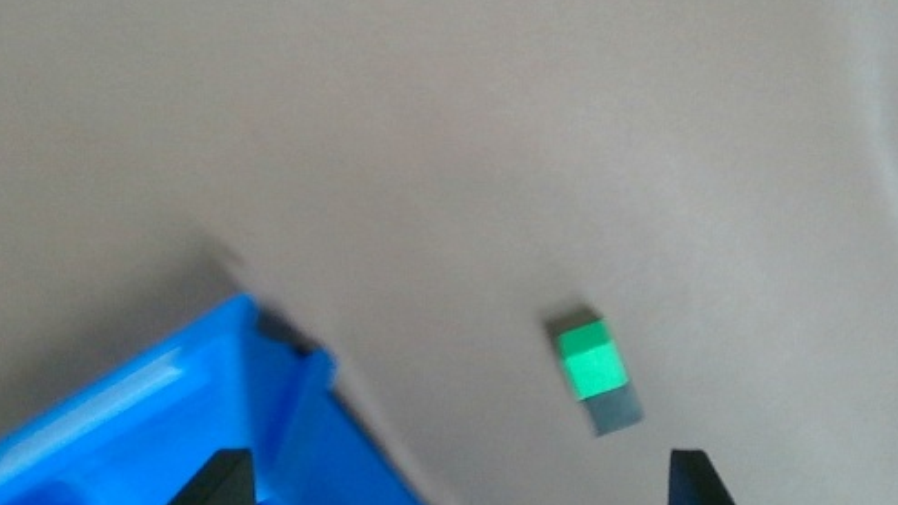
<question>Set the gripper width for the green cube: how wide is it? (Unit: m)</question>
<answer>0.040 metres</answer>
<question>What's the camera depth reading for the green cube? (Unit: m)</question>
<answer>0.496 metres</answer>
